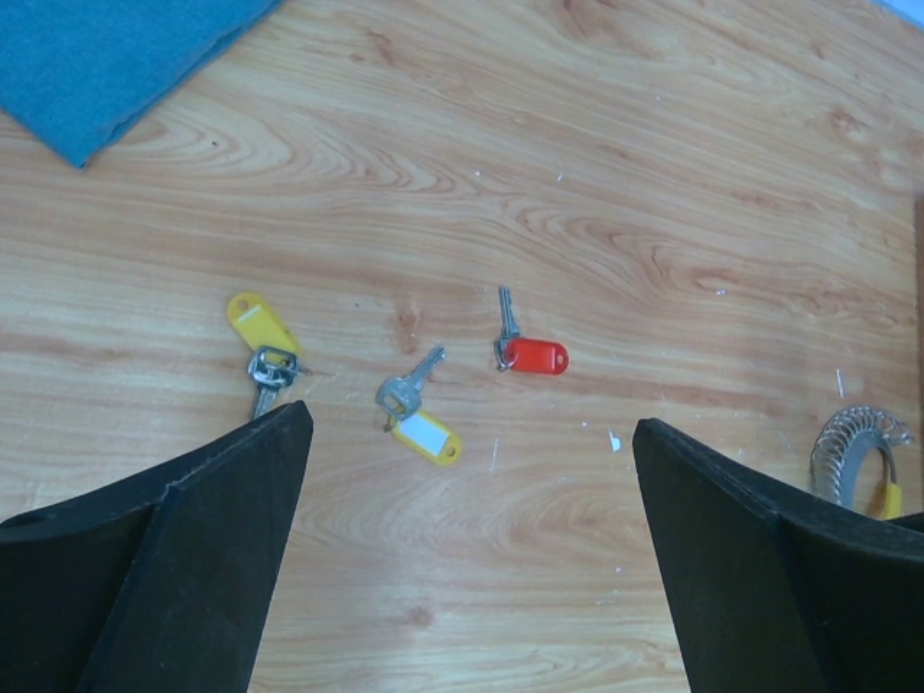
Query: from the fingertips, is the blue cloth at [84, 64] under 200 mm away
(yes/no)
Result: No
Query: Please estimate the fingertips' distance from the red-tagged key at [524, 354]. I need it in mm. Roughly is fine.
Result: roughly 224 mm
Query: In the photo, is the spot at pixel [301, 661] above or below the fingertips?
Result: The spot at pixel [301, 661] appears below the fingertips in the photo.
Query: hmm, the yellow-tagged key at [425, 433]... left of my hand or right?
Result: Left.
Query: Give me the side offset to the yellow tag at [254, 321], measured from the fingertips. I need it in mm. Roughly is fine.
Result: It's 120 mm to the left.
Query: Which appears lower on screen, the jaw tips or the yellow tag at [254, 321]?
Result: In the picture, the jaw tips appear lower than the yellow tag at [254, 321].
